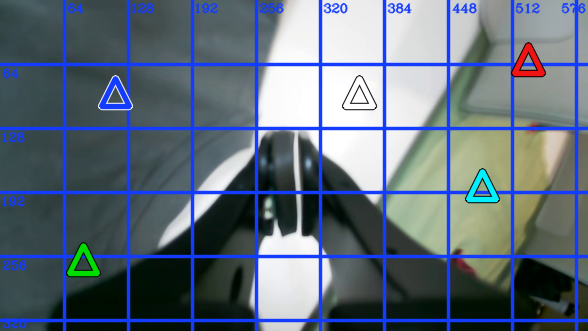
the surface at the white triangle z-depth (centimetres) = 23.7
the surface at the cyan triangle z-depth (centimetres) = 46.6
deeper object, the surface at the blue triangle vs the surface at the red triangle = surface at the red triangle
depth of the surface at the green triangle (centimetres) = 14.7
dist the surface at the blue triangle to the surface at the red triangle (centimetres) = 43.2
